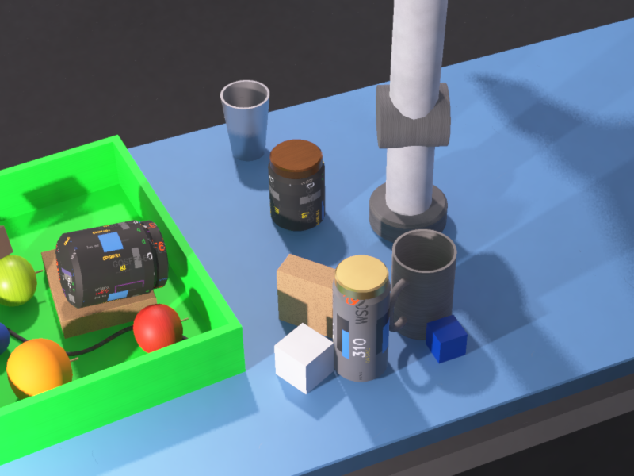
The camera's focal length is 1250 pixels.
Say how far the jar at (111, 262) is from the block at (446, 339).
Options: 1.2 meters | 0.2 meters | 0.7 meters | 0.4 meters
0.4 meters

Say how far the point at (513, 385) is from the point at (400, 123).
Options: 0.6 meters | 0.3 meters
0.3 meters

Say how far the point at (387, 190) is from the point at (371, 90). No need to be exact.
0.3 meters.

Say how far the point at (453, 218) is from the point at (451, 58).
Options: 1.7 meters | 3.1 meters | 0.9 meters
1.7 meters

